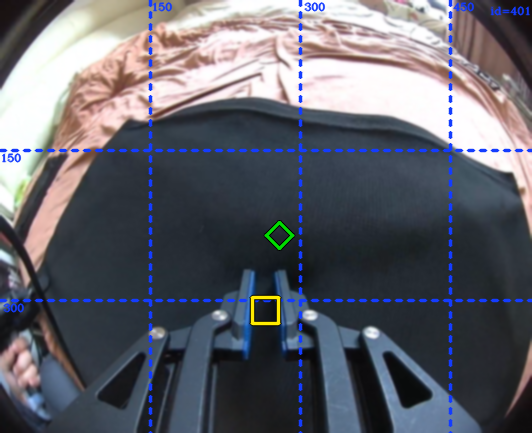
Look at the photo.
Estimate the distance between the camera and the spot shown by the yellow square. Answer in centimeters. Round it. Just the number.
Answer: 11
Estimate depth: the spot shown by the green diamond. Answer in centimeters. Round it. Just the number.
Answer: 12
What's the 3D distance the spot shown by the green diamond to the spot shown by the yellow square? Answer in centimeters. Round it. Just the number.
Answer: 4
